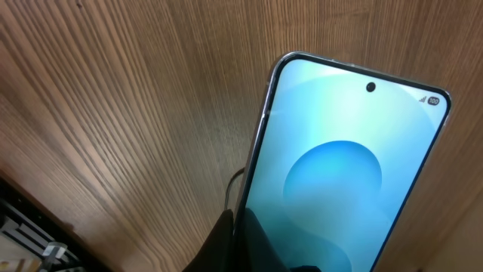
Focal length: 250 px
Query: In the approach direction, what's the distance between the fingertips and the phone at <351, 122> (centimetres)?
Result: 1.1
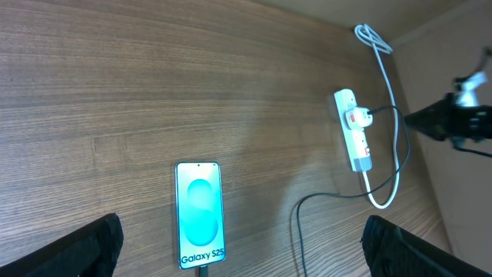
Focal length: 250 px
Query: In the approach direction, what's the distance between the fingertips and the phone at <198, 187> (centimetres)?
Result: 22.8
